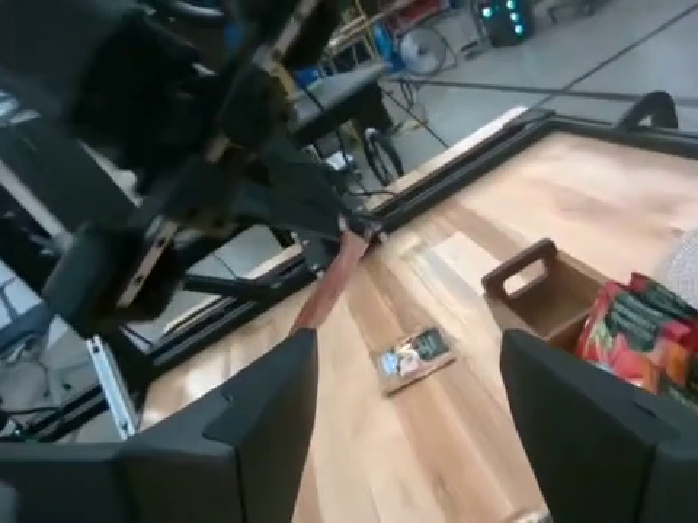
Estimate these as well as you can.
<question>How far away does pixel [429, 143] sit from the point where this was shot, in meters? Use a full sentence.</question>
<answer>Pixel [429, 143] is at a depth of 3.49 m.</answer>
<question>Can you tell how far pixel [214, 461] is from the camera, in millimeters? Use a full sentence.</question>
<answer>The distance between the lens and pixel [214, 461] is 54 mm.</answer>
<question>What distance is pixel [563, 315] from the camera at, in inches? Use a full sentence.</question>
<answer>The range from the camera to pixel [563, 315] is 16 in.</answer>
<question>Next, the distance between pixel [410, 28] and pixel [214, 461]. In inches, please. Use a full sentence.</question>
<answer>The distance from pixel [410, 28] to pixel [214, 461] is 222 in.</answer>
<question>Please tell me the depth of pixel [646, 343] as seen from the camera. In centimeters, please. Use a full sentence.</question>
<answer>The camera is separated from pixel [646, 343] by 27 cm.</answer>
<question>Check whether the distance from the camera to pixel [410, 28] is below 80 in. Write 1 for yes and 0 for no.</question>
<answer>0</answer>
